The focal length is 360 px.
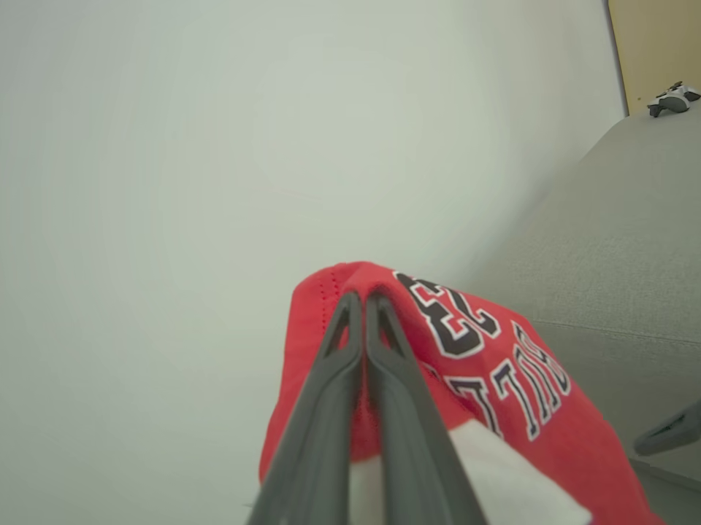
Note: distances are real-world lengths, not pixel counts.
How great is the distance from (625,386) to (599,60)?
167.4cm

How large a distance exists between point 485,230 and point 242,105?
0.764 metres

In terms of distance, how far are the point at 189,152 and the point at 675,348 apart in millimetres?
776

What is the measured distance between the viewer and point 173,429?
62.4 centimetres

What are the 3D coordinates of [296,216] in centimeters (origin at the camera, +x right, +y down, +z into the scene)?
(-11.2, -9.4, 74.2)

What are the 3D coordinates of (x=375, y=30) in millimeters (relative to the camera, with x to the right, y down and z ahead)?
(59, -543, 834)

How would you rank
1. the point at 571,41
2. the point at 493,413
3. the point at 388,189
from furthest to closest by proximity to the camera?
the point at 571,41 > the point at 388,189 > the point at 493,413

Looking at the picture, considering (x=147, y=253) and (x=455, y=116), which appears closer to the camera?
(x=147, y=253)

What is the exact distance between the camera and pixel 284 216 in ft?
2.391

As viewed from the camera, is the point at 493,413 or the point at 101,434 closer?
the point at 493,413

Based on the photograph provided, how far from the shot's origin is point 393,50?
86.3 centimetres

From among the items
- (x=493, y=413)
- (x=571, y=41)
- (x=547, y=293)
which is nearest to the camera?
(x=493, y=413)

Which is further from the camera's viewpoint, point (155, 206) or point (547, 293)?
point (155, 206)

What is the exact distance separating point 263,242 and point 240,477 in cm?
46.9

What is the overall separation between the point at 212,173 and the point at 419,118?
542 millimetres

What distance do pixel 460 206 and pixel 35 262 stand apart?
934mm

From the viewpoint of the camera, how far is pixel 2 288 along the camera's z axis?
1.678 ft

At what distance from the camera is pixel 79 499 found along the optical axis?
1.795 feet

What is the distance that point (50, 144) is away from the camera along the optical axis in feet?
1.762

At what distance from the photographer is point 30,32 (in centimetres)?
52.0

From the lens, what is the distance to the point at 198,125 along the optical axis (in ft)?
2.102

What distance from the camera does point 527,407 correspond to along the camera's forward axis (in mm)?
112

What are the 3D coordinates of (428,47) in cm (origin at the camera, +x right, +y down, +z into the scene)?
(20.3, -56.3, 92.3)
